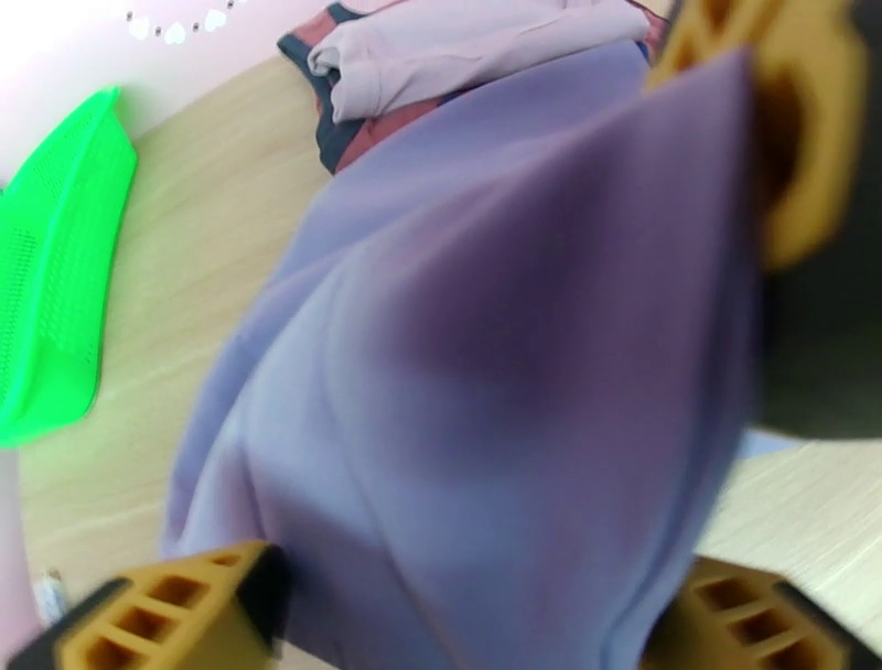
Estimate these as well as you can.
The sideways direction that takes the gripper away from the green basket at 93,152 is right.
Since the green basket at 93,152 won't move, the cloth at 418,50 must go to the left in the image to meet it.
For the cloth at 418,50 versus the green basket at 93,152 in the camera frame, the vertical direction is up.
